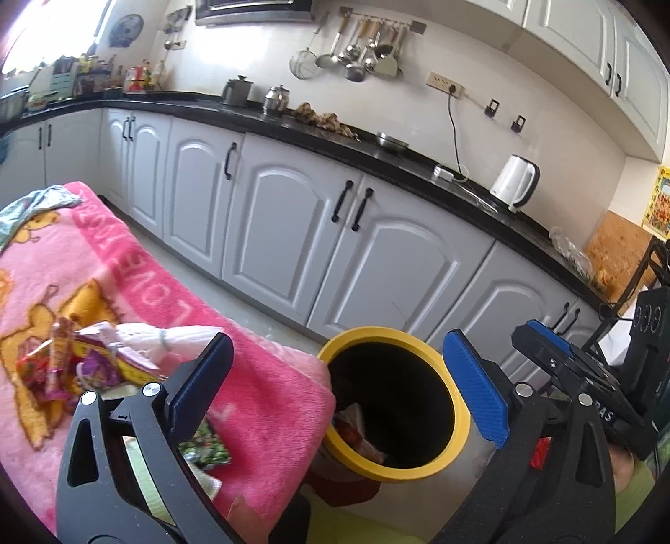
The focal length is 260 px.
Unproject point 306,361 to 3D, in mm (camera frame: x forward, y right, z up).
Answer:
(291, -34, -113)

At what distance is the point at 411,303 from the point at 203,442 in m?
0.691

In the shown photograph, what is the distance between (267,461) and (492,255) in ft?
2.240

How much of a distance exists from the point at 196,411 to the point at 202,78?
186.3 centimetres

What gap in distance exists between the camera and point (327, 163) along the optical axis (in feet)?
2.153

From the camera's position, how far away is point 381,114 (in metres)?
1.025

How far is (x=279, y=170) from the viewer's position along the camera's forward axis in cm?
71.0

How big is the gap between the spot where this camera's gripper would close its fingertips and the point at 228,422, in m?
0.159

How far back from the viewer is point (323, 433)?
22.5 cm

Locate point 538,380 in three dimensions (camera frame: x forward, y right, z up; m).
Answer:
(0.704, 0.802, -0.450)

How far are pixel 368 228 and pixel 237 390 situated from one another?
22.17 inches

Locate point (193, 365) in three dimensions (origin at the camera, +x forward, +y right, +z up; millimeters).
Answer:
(80, -52, -37)

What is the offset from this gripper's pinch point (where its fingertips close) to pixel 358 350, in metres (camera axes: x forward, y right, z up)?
(0.304, 0.042, -0.114)

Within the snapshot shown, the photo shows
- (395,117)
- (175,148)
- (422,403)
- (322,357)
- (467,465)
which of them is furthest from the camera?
(395,117)

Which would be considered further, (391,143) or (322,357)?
(391,143)

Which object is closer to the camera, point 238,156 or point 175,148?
point 238,156

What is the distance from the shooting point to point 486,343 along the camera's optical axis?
0.724m

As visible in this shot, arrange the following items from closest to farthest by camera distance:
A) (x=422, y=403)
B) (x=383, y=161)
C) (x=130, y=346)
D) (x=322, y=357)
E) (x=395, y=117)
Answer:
(x=130, y=346)
(x=322, y=357)
(x=422, y=403)
(x=383, y=161)
(x=395, y=117)

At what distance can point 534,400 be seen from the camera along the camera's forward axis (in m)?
0.058

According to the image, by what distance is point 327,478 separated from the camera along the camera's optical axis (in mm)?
377

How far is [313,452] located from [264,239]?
28.37 inches

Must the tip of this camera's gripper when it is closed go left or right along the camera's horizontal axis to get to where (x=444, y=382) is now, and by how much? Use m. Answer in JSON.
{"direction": "right", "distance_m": 0.198}

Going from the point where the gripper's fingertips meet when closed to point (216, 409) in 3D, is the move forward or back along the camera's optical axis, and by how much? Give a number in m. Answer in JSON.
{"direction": "forward", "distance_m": 0.068}

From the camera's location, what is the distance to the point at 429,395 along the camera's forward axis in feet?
1.377

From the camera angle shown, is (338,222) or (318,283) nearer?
(338,222)

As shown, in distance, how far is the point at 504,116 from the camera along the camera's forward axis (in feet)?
2.720

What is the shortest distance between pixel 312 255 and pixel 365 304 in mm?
230
